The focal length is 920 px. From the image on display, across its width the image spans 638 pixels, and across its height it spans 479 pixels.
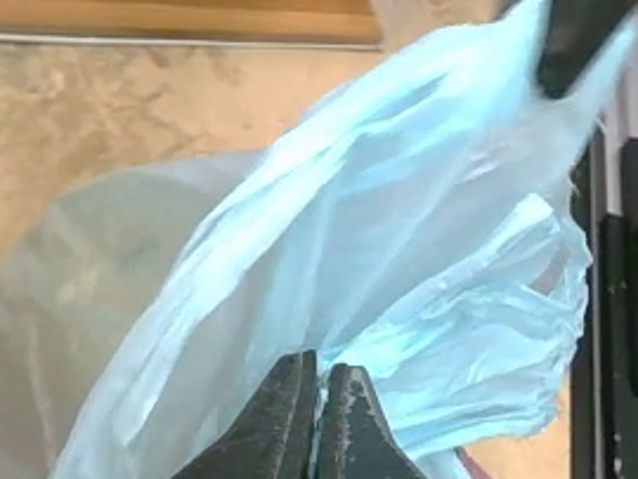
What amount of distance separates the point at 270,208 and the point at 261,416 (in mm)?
36

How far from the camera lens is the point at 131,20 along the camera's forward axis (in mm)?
551

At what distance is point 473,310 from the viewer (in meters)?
0.164

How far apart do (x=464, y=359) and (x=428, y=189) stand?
0.037 metres

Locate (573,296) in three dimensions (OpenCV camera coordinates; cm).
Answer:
(5.0, 1.1, 17.7)

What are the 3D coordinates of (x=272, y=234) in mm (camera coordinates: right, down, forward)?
(-7, -1, 136)

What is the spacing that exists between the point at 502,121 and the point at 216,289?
2.05 inches

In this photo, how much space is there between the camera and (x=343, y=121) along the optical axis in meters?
0.143

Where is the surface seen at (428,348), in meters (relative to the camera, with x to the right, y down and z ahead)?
(0.019, 0.019, 0.161)

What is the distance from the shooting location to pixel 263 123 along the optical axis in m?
0.546

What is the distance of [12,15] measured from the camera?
526 mm

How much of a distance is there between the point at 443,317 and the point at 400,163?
0.108 feet

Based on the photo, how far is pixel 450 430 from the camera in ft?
0.538

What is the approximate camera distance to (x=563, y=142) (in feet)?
0.519

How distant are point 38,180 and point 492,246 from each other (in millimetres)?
367

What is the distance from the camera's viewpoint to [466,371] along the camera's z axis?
0.165m

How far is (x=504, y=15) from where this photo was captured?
146mm

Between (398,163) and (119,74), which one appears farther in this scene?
(119,74)

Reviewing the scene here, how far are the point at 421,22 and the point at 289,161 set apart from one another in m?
0.528
